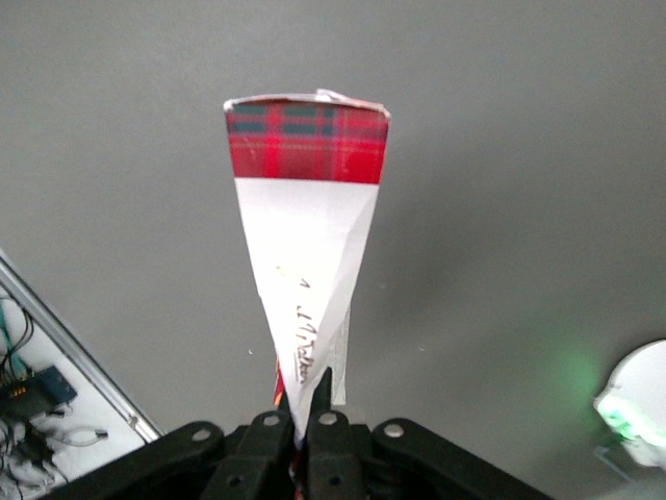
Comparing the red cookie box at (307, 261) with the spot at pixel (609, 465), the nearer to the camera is the red cookie box at (307, 261).
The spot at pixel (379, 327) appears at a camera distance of 55.6 cm.
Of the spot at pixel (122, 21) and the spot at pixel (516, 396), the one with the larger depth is the spot at pixel (516, 396).
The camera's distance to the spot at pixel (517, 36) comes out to 43.5 cm.
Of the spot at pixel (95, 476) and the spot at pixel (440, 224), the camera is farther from the spot at pixel (440, 224).
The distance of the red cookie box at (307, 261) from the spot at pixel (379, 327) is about 45.2 cm.
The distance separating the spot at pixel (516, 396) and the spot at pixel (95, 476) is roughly 62.9 cm.
